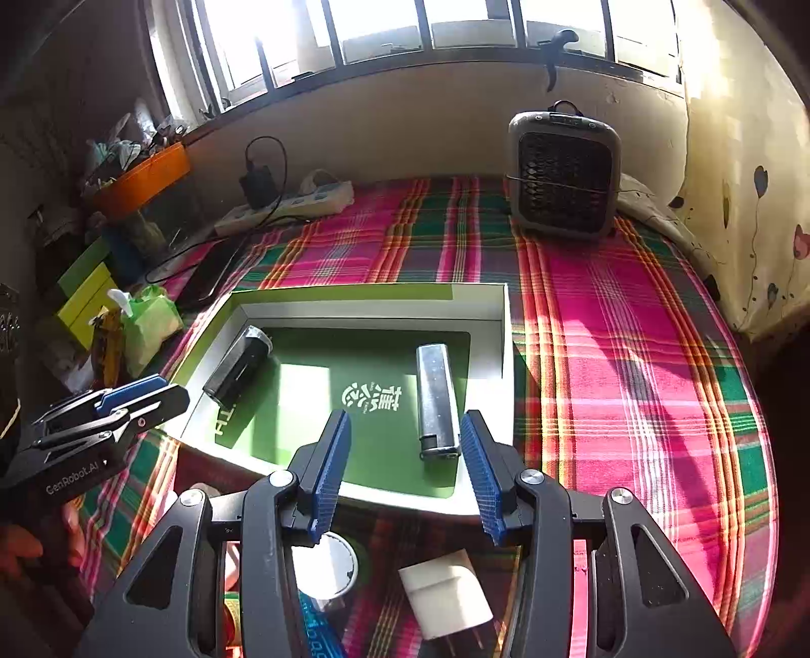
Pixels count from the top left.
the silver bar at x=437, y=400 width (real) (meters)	0.020
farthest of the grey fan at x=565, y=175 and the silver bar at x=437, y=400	grey fan
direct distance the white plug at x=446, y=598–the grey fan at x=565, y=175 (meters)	0.335
